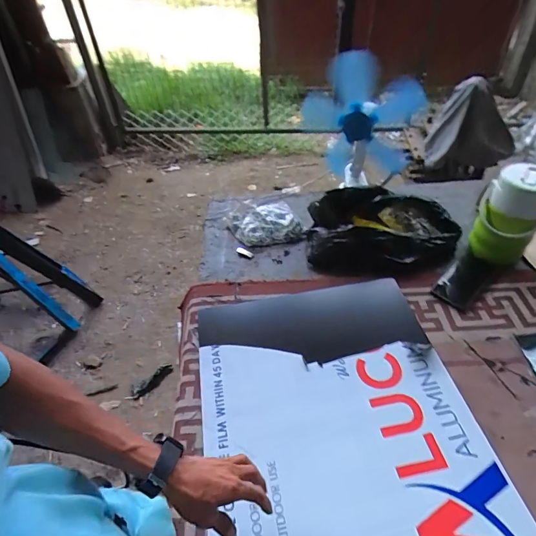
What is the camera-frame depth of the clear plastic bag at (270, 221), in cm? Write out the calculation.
Opposite edges: (226, 226), (303, 225)
Real span parallel to the image plane ≈ 20.9 cm
Apparent span = √((303 − 226)² + (226 − 225)²) = 77 px
Focal length ≈ 360 px
Distance = focal length × real span / apparent span = 360 × 20.9 / 77 = 97.7 cm
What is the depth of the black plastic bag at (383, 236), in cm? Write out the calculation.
Opposite edges: (306, 233), (461, 233)
Real span parallel to the image plane ≈ 38.1 cm
Apparent span = 461 − 306 = 155 px
Distance = focal length × real span / apparent span = 360 × 38.1 / 155 = 88.5 cm
